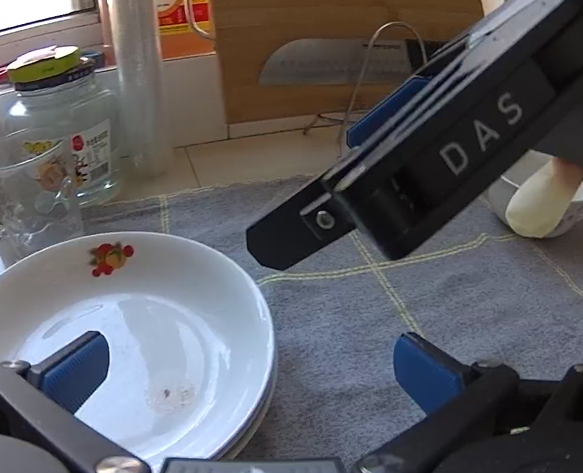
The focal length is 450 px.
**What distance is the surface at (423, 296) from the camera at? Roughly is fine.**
30 cm

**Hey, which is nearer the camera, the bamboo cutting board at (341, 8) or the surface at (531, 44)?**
The surface at (531, 44)

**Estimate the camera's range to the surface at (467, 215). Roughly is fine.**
39 cm

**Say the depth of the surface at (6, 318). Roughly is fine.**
22 cm

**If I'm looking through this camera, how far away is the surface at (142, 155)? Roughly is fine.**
44 cm

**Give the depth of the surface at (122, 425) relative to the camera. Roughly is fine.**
20 cm

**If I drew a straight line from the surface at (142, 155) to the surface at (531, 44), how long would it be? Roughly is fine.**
42 cm

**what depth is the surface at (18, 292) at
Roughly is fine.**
24 cm

